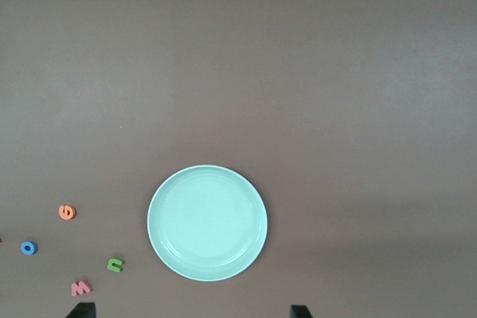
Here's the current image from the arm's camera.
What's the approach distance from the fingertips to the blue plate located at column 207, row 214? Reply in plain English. Only counting the approach direction, the blue plate located at column 207, row 214 is forward of the fingertip plane by 0.398 m.
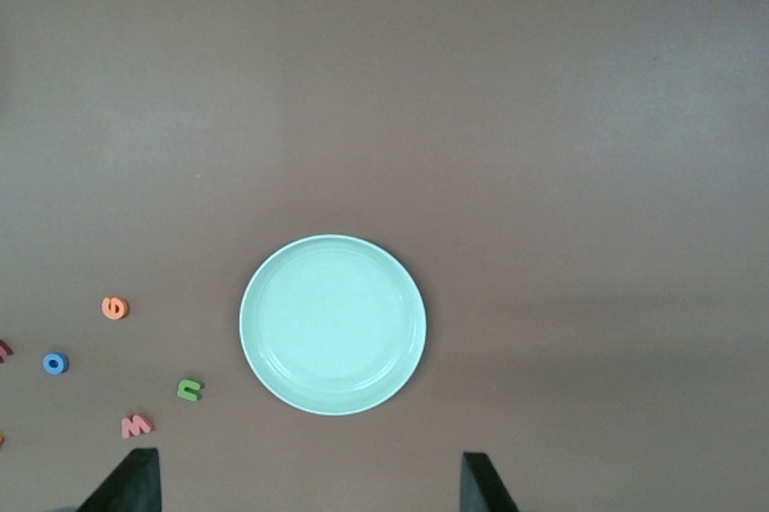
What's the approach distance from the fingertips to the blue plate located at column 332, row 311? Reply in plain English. Only counting the approach direction, the blue plate located at column 332, row 311 is forward of the fingertip plane by 0.398 m.
